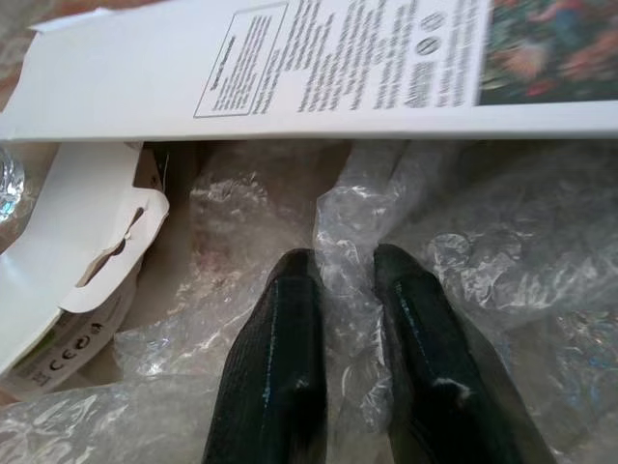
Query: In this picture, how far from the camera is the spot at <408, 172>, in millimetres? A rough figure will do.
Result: About 99 mm
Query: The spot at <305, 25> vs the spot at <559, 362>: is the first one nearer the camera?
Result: No
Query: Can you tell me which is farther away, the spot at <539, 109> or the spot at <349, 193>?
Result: The spot at <349, 193>
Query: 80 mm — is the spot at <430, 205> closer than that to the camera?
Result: No
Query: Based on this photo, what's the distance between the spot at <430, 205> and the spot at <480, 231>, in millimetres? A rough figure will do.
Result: About 14 mm
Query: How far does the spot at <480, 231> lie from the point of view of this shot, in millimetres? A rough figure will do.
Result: About 96 mm
